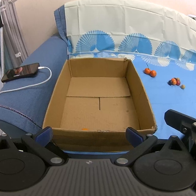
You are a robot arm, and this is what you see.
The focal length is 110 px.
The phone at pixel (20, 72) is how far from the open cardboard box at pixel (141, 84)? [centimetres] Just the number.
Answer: 43.1
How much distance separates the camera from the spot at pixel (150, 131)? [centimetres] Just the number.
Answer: 23.8
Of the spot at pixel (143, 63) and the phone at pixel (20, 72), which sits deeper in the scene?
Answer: spot at pixel (143, 63)
